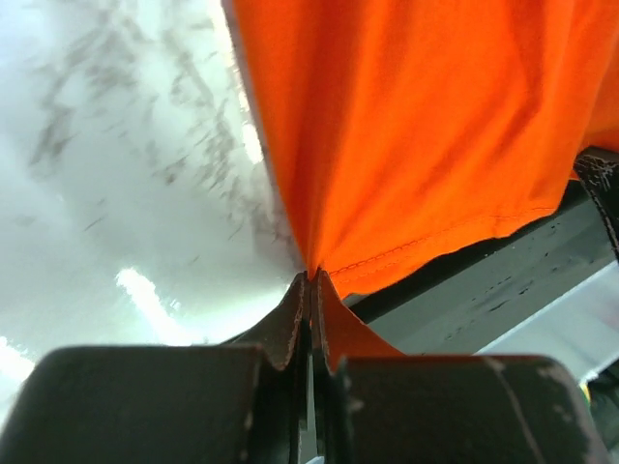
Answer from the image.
**Question:** What is the depth value of pixel column 300, row 23 in centimetres?
**Answer:** Roughly 9.9 cm

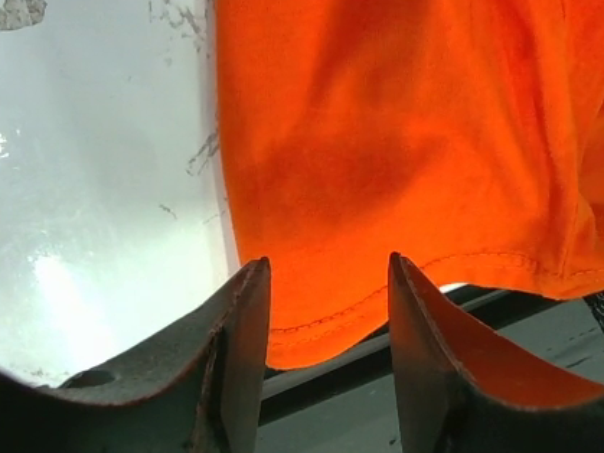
**Question:** What is the depth value of pixel column 460, row 194 in centimetres?
**Answer:** Roughly 17.6 cm

